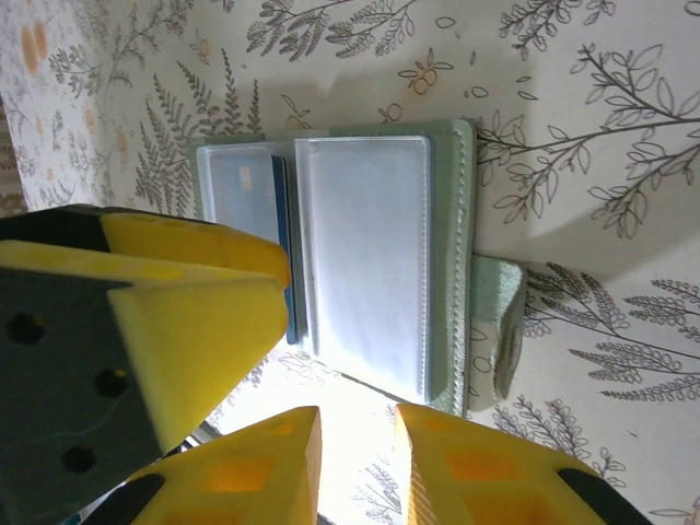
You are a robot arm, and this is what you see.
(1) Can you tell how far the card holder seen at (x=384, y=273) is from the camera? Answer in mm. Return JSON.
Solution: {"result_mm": 153}
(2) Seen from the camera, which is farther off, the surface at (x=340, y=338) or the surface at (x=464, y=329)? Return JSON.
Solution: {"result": "surface at (x=340, y=338)"}
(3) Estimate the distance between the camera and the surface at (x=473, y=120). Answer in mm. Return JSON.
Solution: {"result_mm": 127}
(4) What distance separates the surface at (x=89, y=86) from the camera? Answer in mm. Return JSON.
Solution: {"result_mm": 313}
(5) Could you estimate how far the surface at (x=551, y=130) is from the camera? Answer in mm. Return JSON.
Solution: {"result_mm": 113}
